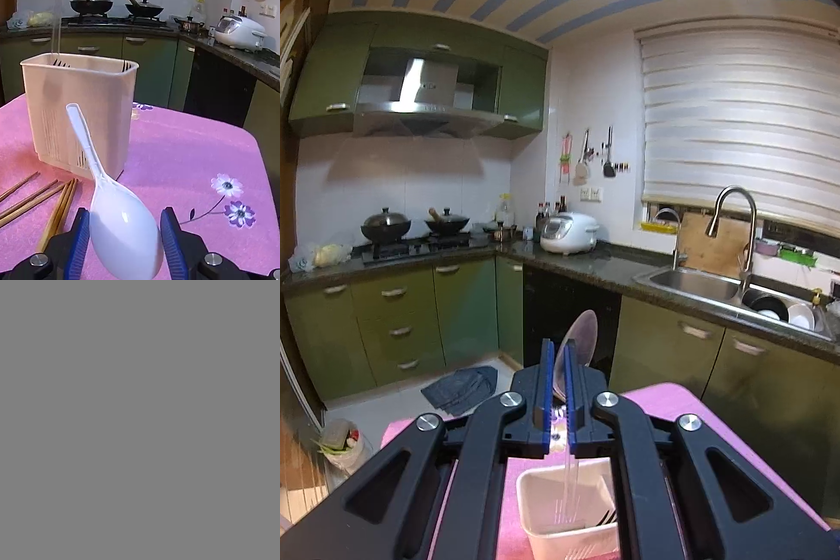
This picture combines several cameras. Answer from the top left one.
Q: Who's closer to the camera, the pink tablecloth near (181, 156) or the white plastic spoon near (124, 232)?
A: white plastic spoon
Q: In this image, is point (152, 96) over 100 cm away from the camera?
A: yes
